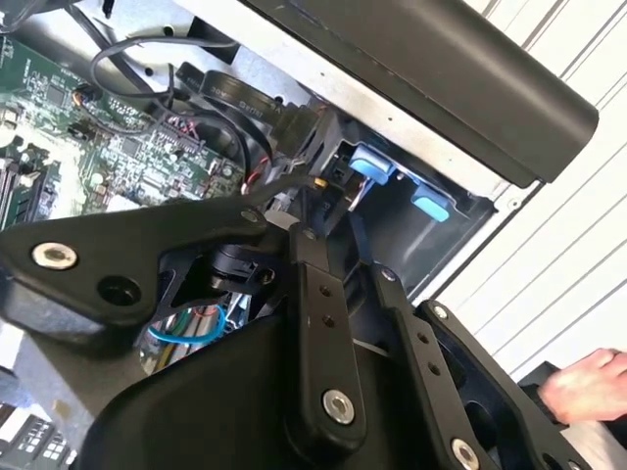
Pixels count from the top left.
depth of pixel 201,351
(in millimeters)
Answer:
73 mm.
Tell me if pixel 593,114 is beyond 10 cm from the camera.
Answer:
Yes.
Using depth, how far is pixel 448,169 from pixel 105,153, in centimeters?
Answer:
26.2 cm.
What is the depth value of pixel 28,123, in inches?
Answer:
11.3 in.
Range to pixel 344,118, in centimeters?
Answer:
15.9 cm.
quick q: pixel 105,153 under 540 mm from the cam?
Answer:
Yes.
